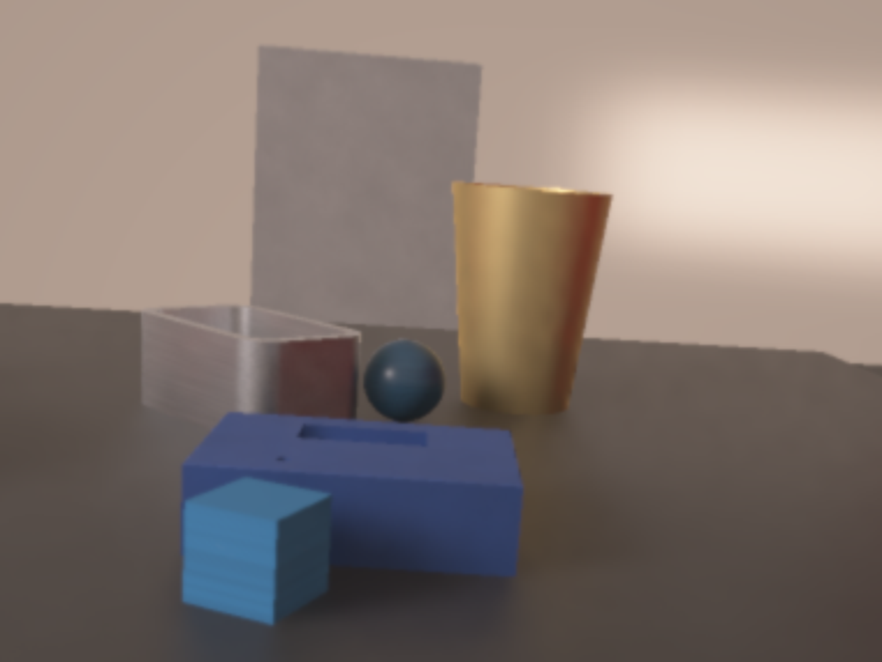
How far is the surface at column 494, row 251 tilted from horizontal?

About 84°

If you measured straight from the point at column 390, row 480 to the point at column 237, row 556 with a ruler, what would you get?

About 59 mm

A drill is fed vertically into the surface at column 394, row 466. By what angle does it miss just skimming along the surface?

About 89°

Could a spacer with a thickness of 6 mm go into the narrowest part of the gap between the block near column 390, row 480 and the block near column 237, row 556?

Yes

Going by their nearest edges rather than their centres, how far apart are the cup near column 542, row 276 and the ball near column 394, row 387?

About 34 mm

